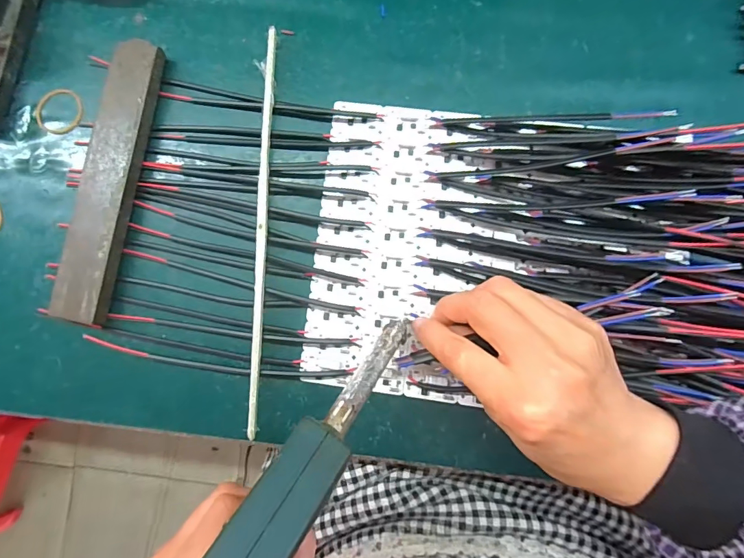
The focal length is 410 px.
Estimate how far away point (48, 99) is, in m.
0.311
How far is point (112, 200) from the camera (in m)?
0.285
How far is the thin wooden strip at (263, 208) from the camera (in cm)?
28.7
